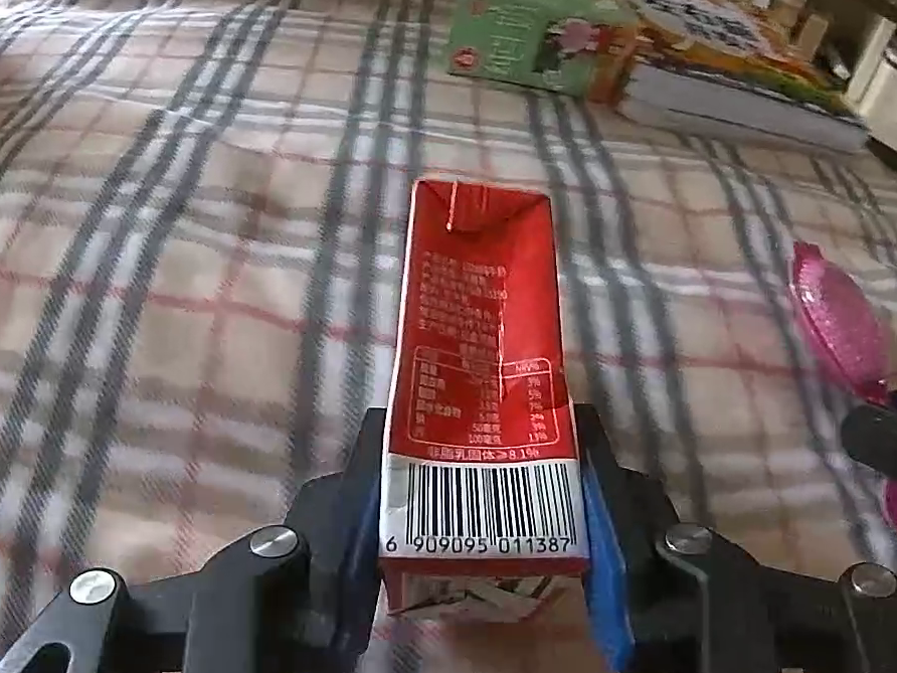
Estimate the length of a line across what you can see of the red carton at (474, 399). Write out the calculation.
True size ≈ 3.0 cm
Edges: (389, 399), (569, 399)
Size in the image = 569 - 389 = 180 px
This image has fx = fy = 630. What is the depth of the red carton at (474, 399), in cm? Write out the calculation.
Distance from the camera = focal length × true size / size in the image = 630 × 3.0 / 180 = 10.5 cm
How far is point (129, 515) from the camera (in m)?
0.12
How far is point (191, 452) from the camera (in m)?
0.14
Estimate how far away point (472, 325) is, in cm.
11.4
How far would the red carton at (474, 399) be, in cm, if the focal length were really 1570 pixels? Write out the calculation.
Distance from the camera = focal length × true size / size in the image = 1570 × 3.0 / 180 = 26.2 cm
